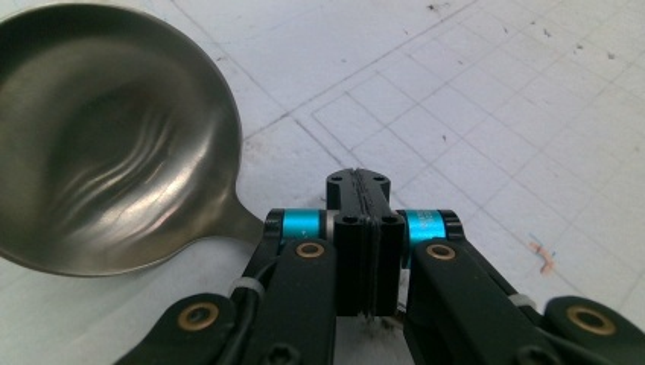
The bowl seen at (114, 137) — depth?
92 mm

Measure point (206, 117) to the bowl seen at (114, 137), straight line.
25 mm

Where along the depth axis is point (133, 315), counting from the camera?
96 mm

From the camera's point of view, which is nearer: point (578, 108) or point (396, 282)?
point (396, 282)

